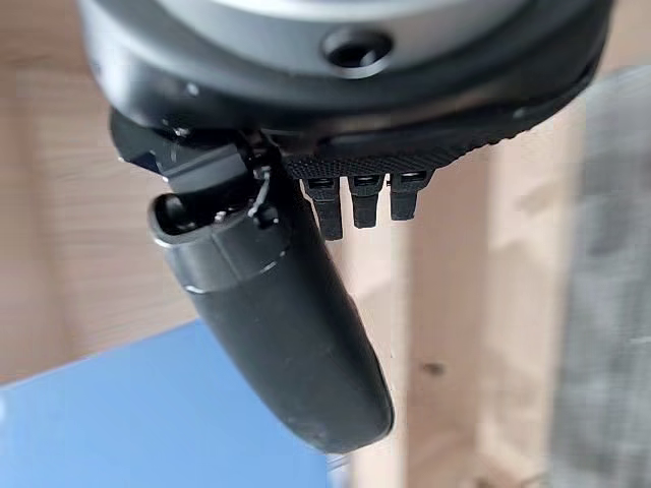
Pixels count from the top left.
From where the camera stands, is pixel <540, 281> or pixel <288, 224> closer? pixel <288, 224>
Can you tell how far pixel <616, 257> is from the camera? 0.489m
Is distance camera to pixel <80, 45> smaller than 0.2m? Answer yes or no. no
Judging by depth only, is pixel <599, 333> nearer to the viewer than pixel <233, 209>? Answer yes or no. no
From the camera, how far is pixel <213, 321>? 0.071m
